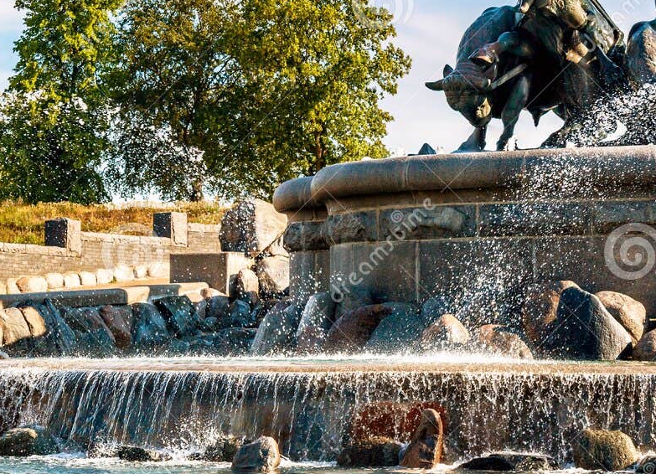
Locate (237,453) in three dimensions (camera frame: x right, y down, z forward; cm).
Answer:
(-55, 132, 933)

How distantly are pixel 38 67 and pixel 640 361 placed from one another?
43412 mm

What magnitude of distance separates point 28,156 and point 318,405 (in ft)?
134

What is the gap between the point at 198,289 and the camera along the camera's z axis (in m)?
23.0

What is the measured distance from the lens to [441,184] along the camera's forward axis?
12945mm

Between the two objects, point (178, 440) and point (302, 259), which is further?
point (302, 259)

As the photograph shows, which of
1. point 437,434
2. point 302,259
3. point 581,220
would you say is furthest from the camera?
point 302,259

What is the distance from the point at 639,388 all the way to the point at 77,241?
25.0 metres

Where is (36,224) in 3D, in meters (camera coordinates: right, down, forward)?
(-7.57, -0.31, 39.12)

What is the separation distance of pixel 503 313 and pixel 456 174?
1.23 metres

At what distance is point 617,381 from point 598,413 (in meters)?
0.23

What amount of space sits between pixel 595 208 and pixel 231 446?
14.0ft

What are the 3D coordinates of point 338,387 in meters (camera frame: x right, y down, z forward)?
(0.06, 0.94, 9.63)

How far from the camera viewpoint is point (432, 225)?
13.1 meters

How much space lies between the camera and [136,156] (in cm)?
5050

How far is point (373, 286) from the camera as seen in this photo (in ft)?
44.4

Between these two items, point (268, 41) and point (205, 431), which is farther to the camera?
point (268, 41)

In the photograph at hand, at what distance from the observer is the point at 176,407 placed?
10144 mm

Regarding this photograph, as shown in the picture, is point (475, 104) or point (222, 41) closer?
point (475, 104)

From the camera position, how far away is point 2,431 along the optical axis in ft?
36.1

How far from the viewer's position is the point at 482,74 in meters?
14.4

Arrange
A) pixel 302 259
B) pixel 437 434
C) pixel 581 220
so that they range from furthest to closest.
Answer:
pixel 302 259
pixel 581 220
pixel 437 434

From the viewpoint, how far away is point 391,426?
9.53 m
